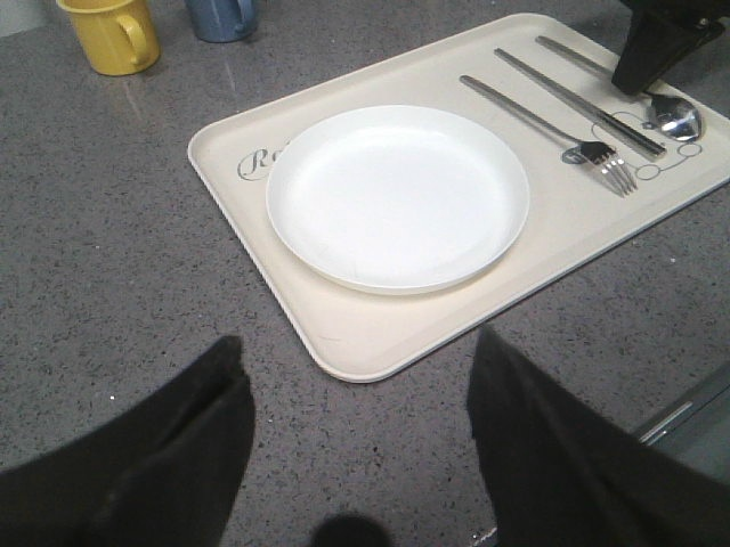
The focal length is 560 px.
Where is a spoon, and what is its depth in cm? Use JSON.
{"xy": [675, 116], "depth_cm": 44.8}
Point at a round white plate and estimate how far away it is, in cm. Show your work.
Position in the image: (399, 199)
Endpoints: (267, 199), (528, 199)
Apparent span = 528 − 267 = 261 px
Physical span ≈ 18.0 cm
Depth = focal length × physical span ÷ apparent span = 560 × 18.0 ÷ 261 = 38.6 cm
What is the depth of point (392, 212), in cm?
39.6
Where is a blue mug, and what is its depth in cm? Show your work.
Position in the image: (219, 19)
Endpoints: (192, 21), (257, 21)
Apparent span = 257 − 192 = 65 px
Physical span ≈ 6.5 cm
Depth = focal length × physical span ÷ apparent span = 560 × 6.5 ÷ 65 = 56.0 cm
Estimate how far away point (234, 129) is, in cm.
46.1
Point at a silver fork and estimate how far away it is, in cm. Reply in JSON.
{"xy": [597, 153], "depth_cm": 42.3}
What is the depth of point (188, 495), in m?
0.082
